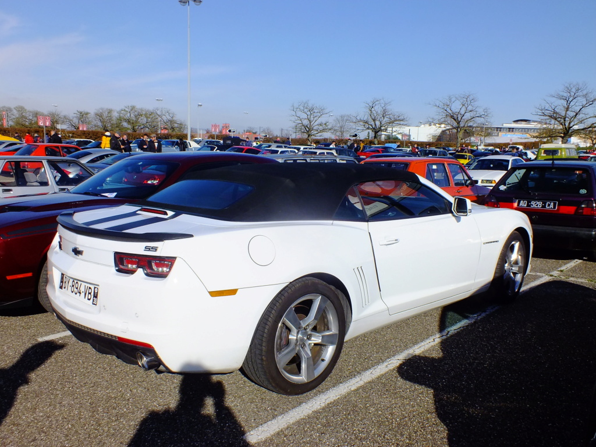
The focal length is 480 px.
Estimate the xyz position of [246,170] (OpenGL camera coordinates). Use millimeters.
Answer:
(-398, 407, -3740)

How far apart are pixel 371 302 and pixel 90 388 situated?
1925mm

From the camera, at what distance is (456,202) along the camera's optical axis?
418 centimetres

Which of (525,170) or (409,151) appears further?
(409,151)

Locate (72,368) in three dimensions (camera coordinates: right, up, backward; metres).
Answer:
(-1.57, -1.01, -3.38)

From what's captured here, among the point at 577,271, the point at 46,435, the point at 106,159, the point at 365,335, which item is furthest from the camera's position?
the point at 106,159

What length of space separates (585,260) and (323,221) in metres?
5.96

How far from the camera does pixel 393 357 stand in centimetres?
366

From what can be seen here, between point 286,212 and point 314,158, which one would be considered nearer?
point 286,212

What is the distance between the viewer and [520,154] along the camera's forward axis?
106ft

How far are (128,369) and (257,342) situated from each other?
1199mm

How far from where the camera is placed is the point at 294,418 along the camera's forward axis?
2791mm

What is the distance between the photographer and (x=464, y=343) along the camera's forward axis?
3.94m

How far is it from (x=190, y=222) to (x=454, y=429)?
194 centimetres

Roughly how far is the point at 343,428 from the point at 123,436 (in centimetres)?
119

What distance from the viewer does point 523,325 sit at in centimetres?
439

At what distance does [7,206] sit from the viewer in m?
4.41

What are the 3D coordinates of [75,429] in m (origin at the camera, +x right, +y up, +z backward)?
(-1.21, -1.12, -2.65)

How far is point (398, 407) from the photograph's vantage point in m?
2.93

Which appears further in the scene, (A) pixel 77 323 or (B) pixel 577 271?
(B) pixel 577 271

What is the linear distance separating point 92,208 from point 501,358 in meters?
3.84

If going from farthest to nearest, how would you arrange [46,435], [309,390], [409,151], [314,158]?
[409,151]
[314,158]
[309,390]
[46,435]

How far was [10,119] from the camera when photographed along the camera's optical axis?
64.3 metres
